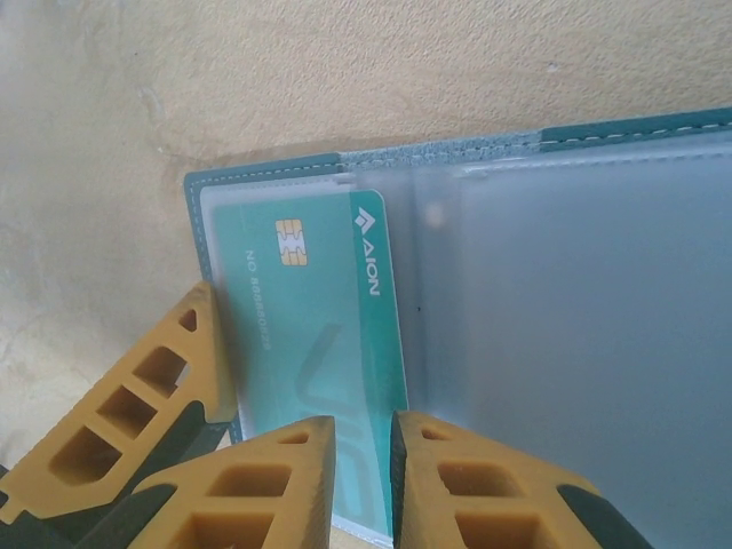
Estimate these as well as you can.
Need to know if the spot at <675, 229> is further from the camera than the spot at <173, 384>.
A) No
B) Yes
A
Find the real distance, not the image one, between the spot at <276, 40> and the spot at <609, 335>.
A) 97 mm
B) 183 mm
C) 52 mm
D) 28 mm
A
What is the distance between the spot at <173, 384> and the spot at <20, 46>, measured point to point?
A) 331 mm
B) 155 mm
B
Relative to the camera, is the spot at <609, 335> farther off than the spot at <111, 320>?
A) No
B) Yes
A
Can you tell how far the spot at <276, 40> is from the camera?
A) 108 mm
B) 62 mm
A
